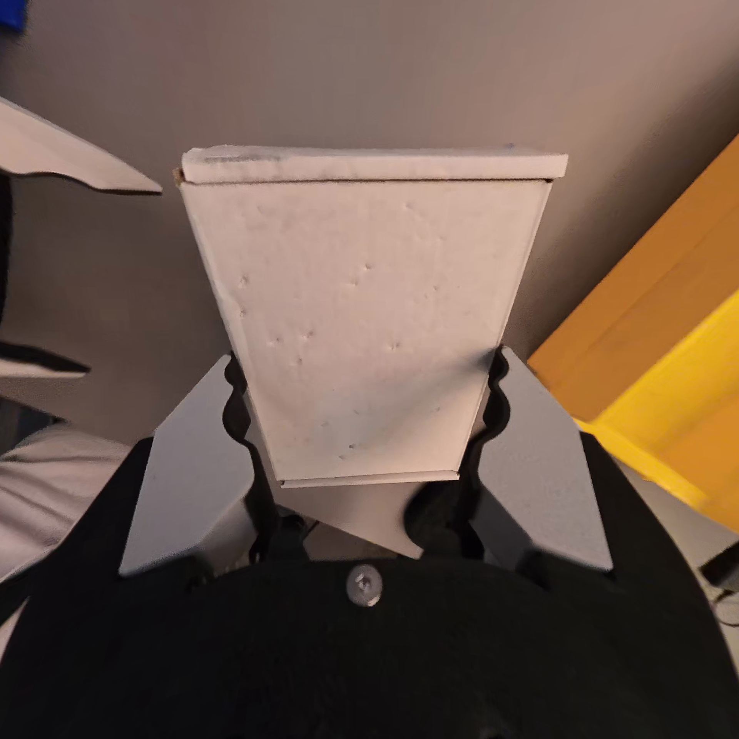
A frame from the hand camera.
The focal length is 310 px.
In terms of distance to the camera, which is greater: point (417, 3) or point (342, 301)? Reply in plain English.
Point (417, 3) lies farther out.
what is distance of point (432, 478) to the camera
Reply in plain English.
Its depth is about 17.3 cm.
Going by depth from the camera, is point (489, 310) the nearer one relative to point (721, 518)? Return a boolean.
True
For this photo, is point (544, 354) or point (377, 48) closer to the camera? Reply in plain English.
Point (377, 48) is closest.
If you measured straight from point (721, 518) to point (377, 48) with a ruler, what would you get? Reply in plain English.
That's roughly 43.1 cm.
